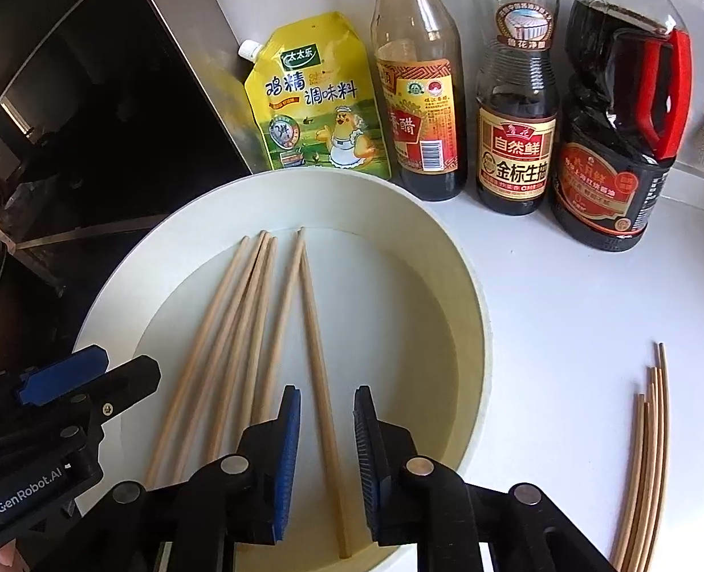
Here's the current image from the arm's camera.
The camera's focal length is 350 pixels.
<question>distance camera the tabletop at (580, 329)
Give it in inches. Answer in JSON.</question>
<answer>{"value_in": 8.5}</answer>
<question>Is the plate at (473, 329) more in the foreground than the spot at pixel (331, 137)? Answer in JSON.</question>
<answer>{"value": true}</answer>
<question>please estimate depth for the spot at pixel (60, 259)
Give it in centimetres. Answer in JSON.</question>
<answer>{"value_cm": 46.7}</answer>
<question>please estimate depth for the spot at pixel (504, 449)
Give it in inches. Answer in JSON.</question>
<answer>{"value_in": 7.3}</answer>
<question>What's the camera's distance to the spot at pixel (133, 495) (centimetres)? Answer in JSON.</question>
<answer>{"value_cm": 5.7}</answer>
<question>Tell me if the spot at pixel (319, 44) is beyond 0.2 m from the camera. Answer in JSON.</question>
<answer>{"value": true}</answer>
